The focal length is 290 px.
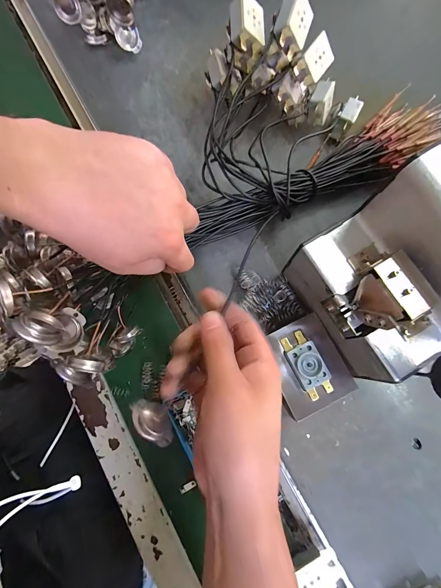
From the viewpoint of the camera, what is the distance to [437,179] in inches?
6.74

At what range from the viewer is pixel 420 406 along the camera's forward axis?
284mm

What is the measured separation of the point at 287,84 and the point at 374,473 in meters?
0.386

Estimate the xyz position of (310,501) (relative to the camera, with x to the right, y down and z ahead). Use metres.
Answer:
(0.083, 0.193, 0.269)

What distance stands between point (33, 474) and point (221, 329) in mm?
246

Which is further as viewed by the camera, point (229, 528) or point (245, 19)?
point (245, 19)

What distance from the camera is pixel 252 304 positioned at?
293 millimetres

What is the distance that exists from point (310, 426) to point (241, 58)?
0.364 m

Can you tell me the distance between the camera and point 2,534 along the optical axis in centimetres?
21.9

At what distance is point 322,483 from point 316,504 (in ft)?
0.064

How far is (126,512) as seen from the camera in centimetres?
29.5

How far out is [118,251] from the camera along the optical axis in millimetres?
187

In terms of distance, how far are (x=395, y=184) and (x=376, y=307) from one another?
0.086 metres

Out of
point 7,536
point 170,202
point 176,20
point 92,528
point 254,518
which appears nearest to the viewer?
point 254,518

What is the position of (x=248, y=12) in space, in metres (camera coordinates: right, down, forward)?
(0.024, -0.242, 0.248)

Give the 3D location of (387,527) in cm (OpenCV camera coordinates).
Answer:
(15.1, 21.2, 26.2)

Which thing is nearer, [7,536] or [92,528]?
[7,536]

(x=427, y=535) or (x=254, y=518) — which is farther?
(x=427, y=535)

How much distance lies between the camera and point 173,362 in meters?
0.199

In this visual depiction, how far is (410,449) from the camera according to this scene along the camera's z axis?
276 millimetres

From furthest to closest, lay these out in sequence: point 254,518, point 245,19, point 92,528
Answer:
point 92,528, point 245,19, point 254,518

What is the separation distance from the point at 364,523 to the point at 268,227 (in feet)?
0.981

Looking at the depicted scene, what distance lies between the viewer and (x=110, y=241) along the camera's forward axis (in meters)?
0.177
